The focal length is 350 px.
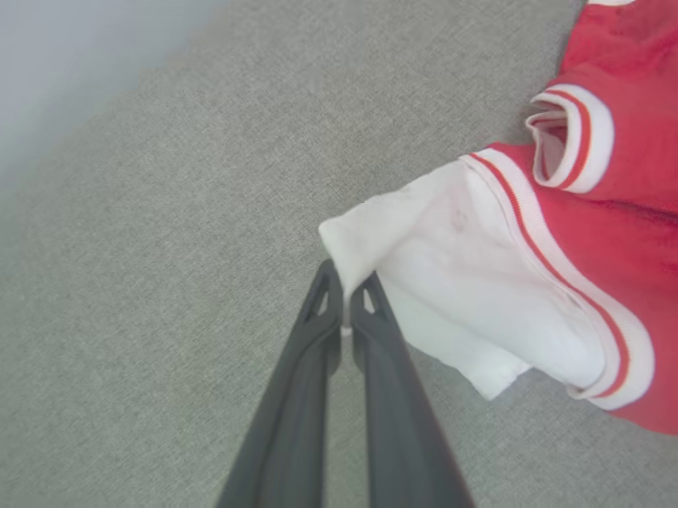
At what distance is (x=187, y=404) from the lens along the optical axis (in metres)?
0.197

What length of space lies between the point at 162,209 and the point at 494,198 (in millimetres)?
198

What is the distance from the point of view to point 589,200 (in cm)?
16.0

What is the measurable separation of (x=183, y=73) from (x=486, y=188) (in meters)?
0.230

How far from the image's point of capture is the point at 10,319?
0.780ft

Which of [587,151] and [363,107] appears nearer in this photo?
[587,151]

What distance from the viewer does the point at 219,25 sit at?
25.7cm

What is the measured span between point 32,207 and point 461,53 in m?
0.317

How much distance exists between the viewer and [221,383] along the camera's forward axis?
196 millimetres

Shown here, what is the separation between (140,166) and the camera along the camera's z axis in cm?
24.0

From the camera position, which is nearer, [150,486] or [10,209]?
[150,486]

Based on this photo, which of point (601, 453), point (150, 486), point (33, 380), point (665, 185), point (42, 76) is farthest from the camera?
point (42, 76)

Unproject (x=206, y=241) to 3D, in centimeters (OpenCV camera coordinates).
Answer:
(-7.9, -0.8, 21.4)

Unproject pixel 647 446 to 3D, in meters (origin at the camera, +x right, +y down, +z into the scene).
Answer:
(0.155, 0.098, 0.159)

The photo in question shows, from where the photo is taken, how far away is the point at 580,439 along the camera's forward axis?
0.163 meters

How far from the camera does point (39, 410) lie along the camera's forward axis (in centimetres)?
21.7

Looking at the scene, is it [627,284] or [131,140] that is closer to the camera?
[627,284]

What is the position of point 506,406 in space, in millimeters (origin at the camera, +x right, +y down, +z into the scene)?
(84, 77, 169)

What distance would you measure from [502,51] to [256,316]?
0.217 meters

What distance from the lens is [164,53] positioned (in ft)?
0.864

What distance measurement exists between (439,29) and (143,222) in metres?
0.228

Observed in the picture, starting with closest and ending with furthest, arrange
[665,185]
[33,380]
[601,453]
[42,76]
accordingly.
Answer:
[665,185], [601,453], [33,380], [42,76]

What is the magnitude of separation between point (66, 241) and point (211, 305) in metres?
0.122
